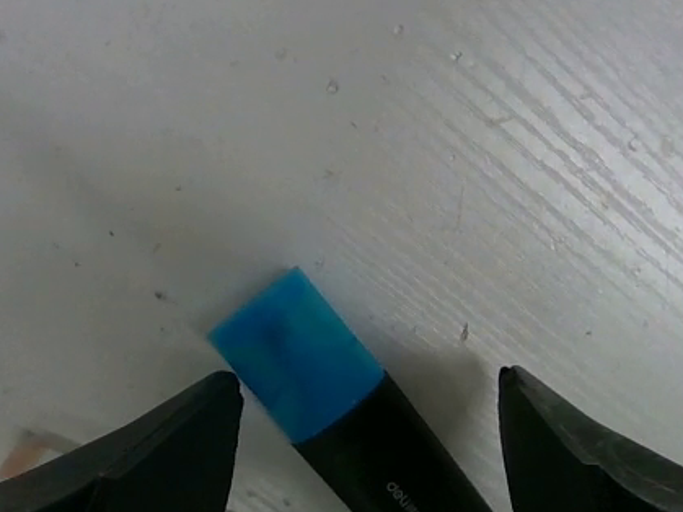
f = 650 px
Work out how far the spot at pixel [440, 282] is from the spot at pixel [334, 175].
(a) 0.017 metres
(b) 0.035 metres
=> b
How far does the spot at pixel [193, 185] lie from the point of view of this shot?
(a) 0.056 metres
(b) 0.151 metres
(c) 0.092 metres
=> b
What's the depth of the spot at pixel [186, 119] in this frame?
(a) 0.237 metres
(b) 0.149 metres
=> b
